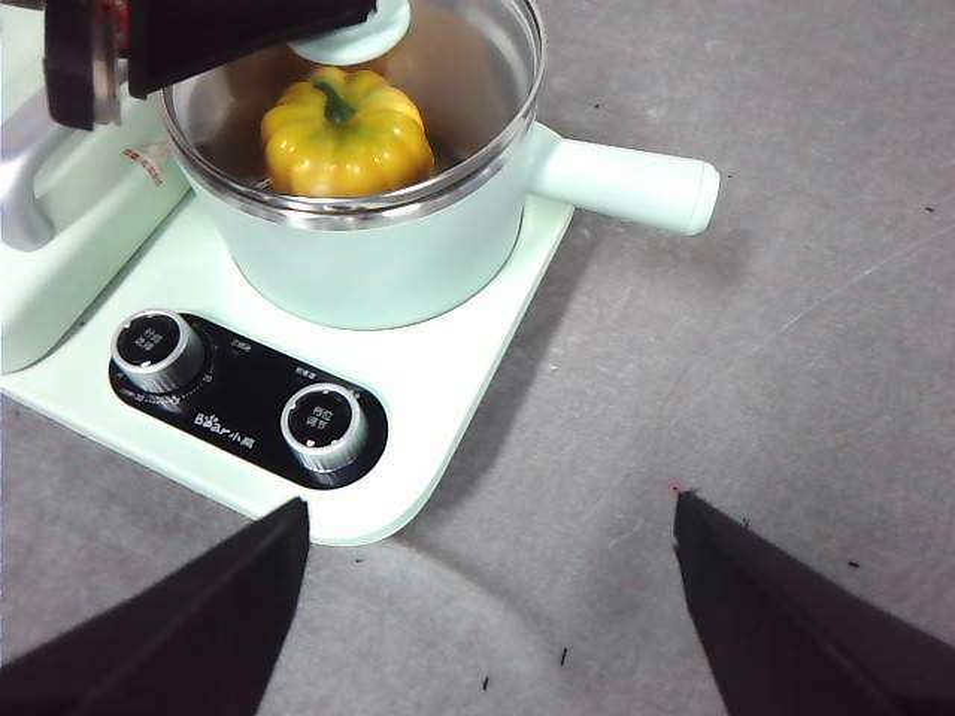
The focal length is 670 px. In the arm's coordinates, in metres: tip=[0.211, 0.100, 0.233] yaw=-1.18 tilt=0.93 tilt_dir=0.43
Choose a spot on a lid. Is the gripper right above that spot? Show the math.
Lid: pixel (214, 112)
Spot straight below the gripper: (507, 674)
Offset right in the image ~ -0.130 m
Offset up in the image ~ 0.214 m
Image right, in the arm's axes = (cos(yaw), sin(yaw)) = (cos(-1.18), sin(-1.18)) = (0.381, -0.925)
Image up, in the arm's axes = (-sin(yaw), cos(yaw)) = (0.925, 0.381)
Move = offset right * image right + offset up * image up = -0.130 * (0.381, -0.925) + 0.214 * (0.925, 0.381) = (0.148, 0.202) m
Target = tip + move = (0.211, 0.100) + (0.148, 0.202) = (0.359, 0.302) m
Length of the move = sqrt(0.148**2 + 0.202**2) = 0.250 m
Lined up (within 0.02 m)? 0.250 >= 0.02, so no
